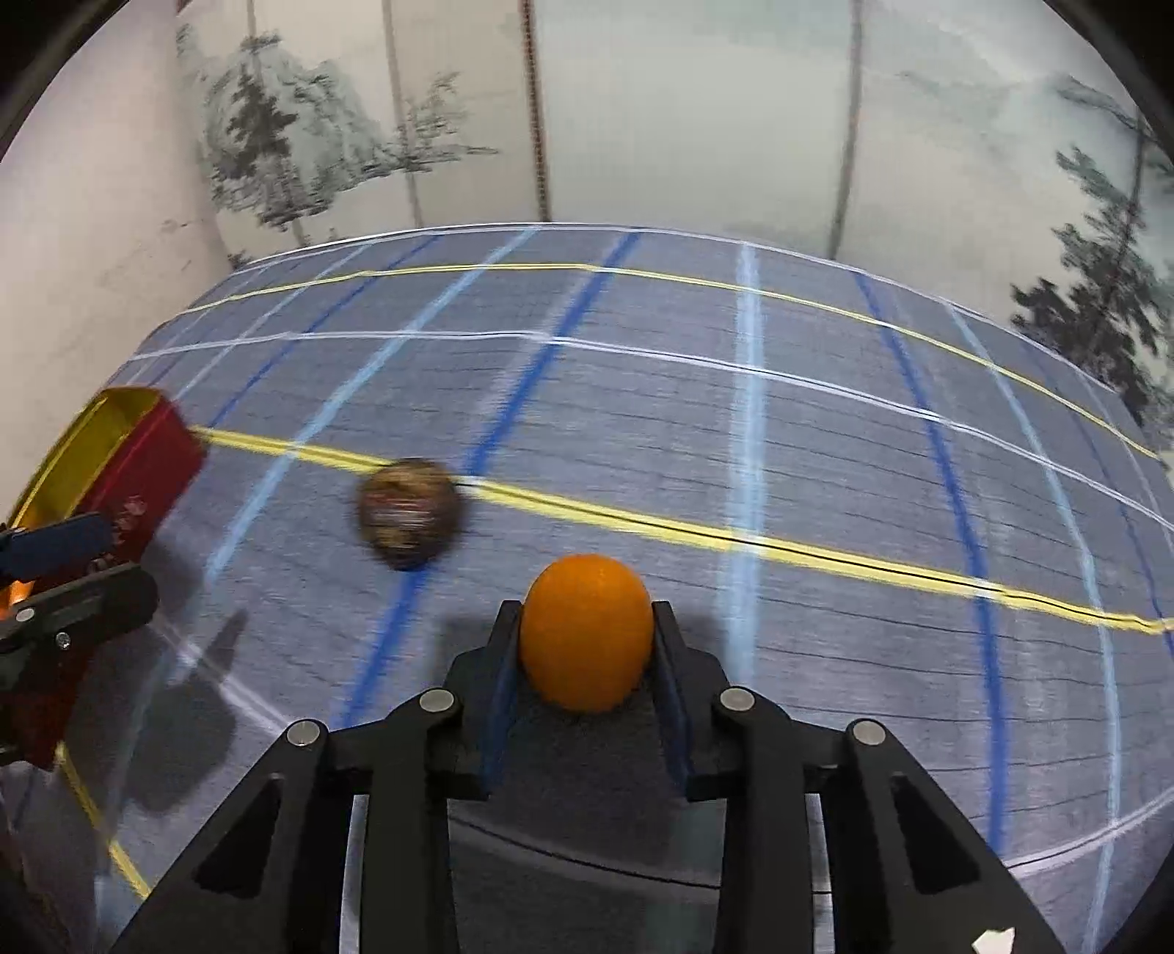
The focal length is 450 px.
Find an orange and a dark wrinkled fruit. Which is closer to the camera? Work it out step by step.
Orange: pixel (585, 643), depth ≈ 9.6 cm
Dark wrinkled fruit: pixel (409, 505), depth ≈ 13.5 cm
Comparison: 9.6 < 13.5
Closer: orange
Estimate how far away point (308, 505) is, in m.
0.167
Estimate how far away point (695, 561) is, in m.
0.144
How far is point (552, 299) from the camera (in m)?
0.271
